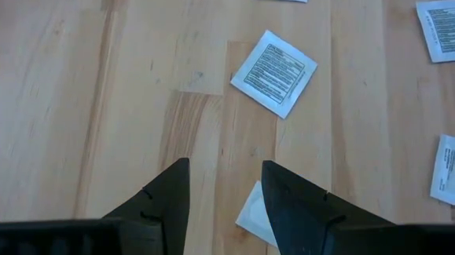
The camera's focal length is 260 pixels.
### Grasp planning: width of the square packet at pixel (273, 72)? Measure in cm.
I'd say 5.2 cm.

### Where along the depth axis is the square packet at pixel (273, 72), counting from the camera? Measure in cm.
Estimated at 20.5 cm.

### From where this photo was taken, how far away is the white packet at pixel (255, 213)? Measure in cm.
Maybe 18.3 cm.

